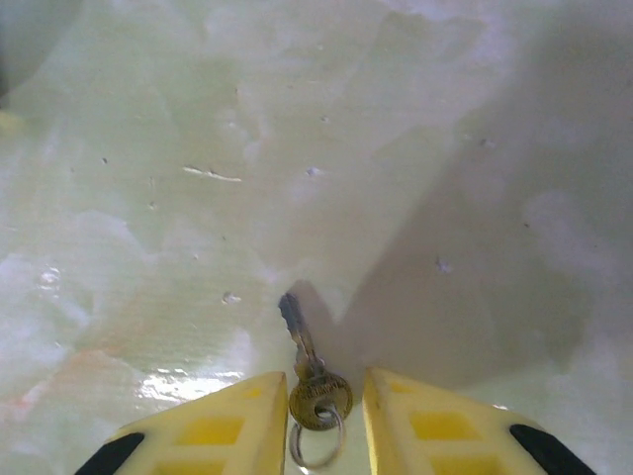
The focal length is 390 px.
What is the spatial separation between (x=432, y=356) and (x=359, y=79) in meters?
0.071

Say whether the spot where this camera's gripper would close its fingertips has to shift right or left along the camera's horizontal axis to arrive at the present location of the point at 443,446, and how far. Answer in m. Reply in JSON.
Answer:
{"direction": "right", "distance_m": 0.017}

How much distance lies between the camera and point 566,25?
3.52 inches

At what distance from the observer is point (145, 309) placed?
0.339ft

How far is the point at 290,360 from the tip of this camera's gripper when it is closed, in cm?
1.2

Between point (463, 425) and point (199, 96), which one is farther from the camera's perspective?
point (199, 96)

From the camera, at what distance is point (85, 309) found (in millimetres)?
106

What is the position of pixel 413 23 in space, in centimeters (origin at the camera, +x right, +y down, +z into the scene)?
(2.3, -5.3, 9.4)

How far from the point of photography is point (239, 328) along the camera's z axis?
100 millimetres

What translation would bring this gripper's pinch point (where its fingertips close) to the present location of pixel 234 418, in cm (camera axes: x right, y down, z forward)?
(-1.7, -0.3, -2.2)

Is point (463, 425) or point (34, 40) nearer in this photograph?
point (463, 425)

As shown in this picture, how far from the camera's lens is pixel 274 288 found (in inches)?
3.88

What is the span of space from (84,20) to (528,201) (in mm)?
127

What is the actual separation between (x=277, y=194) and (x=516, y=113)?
0.061 meters

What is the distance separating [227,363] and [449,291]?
5.9 cm

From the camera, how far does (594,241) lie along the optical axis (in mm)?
88

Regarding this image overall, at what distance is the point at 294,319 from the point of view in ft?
0.320

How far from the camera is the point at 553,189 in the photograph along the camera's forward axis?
8.9cm

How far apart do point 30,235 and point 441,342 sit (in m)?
0.116

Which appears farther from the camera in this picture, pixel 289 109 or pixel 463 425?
pixel 289 109

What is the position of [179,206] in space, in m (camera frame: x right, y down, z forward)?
(-0.037, -0.008, 0.102)

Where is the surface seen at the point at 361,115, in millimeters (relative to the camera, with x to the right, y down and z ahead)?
(11, -31, 96)

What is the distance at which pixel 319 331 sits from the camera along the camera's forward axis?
3.81 inches

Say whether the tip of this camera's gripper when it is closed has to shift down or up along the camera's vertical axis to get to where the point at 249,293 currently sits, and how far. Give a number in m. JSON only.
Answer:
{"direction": "up", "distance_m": 0.022}
